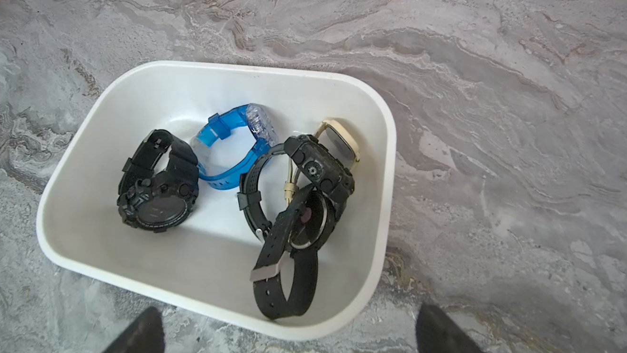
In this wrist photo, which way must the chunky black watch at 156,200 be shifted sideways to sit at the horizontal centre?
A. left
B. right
B
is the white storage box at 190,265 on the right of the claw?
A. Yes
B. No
B
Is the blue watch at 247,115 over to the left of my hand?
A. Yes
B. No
A
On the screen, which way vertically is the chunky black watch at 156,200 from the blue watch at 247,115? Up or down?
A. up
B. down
B
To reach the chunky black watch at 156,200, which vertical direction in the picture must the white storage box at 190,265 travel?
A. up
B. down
A
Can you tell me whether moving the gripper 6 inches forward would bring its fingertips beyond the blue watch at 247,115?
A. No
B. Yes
A
